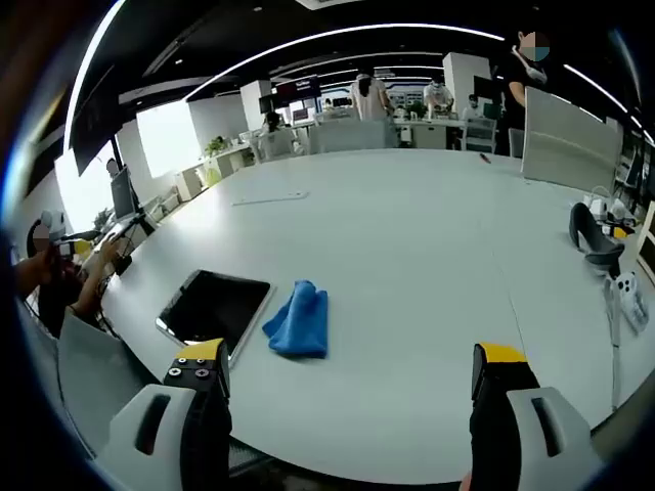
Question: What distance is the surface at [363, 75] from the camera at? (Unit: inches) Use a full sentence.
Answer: Measured from the camera, the surface at [363, 75] is 66.9in away.

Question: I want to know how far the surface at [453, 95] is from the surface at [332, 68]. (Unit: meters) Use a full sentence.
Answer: The estimated distance from the surface at [332, 68] to the surface at [453, 95] is 3.228m.

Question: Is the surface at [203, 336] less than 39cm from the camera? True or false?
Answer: True

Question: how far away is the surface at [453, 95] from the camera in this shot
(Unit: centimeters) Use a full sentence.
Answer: From where the picture was taken, the surface at [453, 95] is about 243.9cm away.

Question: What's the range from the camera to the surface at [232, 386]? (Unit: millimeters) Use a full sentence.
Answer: From where the picture was taken, the surface at [232, 386] is about 199mm away.

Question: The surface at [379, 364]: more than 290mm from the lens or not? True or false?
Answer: False

